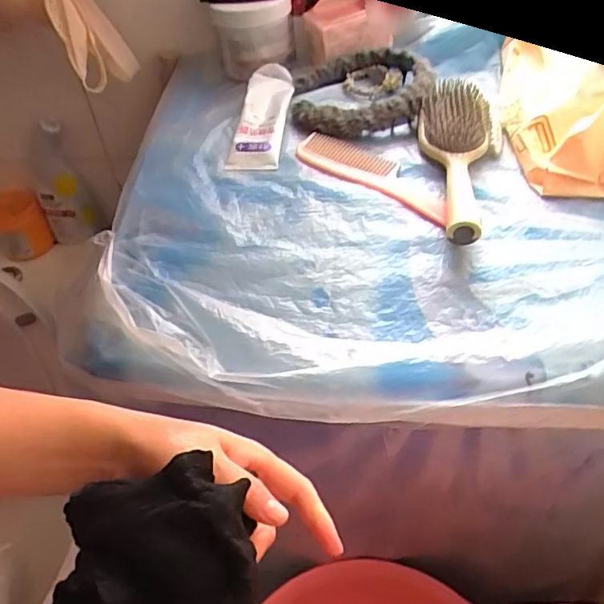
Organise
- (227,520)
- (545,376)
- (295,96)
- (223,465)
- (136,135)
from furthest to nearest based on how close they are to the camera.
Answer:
1. (136,135)
2. (295,96)
3. (545,376)
4. (223,465)
5. (227,520)

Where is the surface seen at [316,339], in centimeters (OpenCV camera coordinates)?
(1.3, 3.2, 48.1)

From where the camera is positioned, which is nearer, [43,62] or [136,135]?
[43,62]

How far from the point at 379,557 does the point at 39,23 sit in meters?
0.805

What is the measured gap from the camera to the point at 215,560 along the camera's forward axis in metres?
0.264

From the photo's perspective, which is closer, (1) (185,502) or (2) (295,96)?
(1) (185,502)

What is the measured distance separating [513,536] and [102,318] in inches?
19.50

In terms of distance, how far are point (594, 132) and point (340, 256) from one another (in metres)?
0.263

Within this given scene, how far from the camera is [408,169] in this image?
0.570m

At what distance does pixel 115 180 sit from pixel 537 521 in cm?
81.2

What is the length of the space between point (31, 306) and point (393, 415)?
0.618 metres

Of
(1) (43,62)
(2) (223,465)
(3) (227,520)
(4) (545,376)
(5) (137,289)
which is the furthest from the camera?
(1) (43,62)

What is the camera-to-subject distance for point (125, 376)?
510 millimetres

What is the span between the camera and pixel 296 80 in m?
0.660

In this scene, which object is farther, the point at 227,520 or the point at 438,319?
the point at 438,319

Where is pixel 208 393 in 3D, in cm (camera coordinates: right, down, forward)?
(-7.9, 7.7, 47.9)

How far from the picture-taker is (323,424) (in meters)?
0.476

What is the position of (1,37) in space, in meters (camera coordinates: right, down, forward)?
(-0.411, -0.362, 0.777)

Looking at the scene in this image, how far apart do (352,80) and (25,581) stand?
102.4 centimetres

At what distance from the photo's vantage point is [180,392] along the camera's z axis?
1.625ft

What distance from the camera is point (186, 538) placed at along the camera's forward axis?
0.266 m

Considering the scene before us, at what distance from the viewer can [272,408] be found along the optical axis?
0.473 meters

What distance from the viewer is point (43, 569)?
104.0 centimetres
